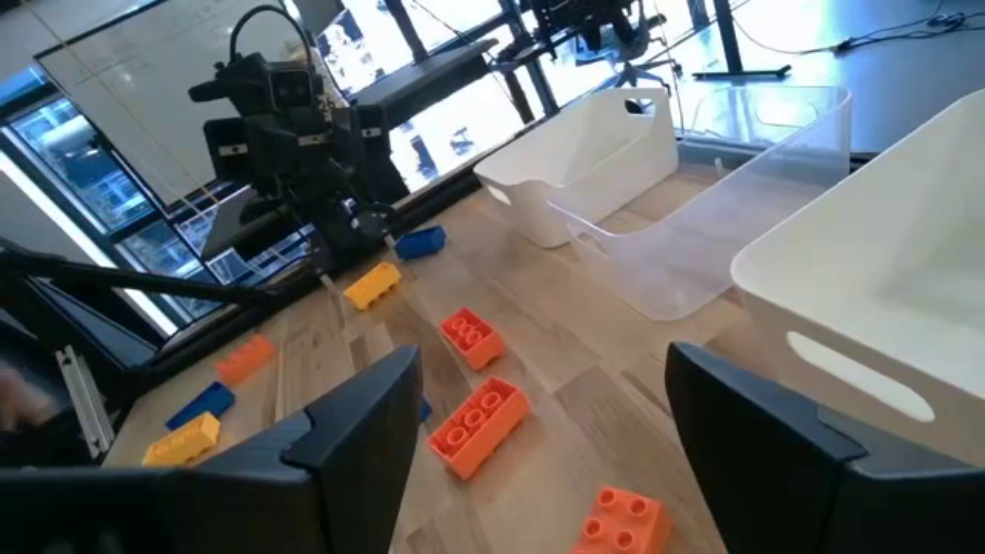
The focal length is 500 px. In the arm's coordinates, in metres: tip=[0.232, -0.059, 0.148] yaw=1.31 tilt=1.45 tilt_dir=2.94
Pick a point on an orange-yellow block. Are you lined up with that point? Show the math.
Orange-yellow block: at (627, 525)
Spot straight below the gripper: below the picture
Offset right in the picture ≈ -0.016 m
Offset up in the picture ≈ 0.059 m
Picture right, in the arm's axes = (cos(yaw), sin(yaw)) = (cos(1.31), sin(1.31)) = (0.258, 0.966)
Picture up, in the arm's axes = (-sin(yaw), cos(yaw)) = (-0.966, 0.258)
Move = offset right × picture right + offset up × picture up = -0.016 × (0.258, 0.966) + 0.059 × (-0.966, 0.258) = (-0.061, 0.000) m
Target = tip + move = (0.232, -0.059) + (-0.061, 0.000) = (0.171, -0.059) m
Length of the move = √((-0.061)² + 0.000²) = 0.061 m
Lined up (within 0.02 m)? 0.061 ≥ 0.02, so no
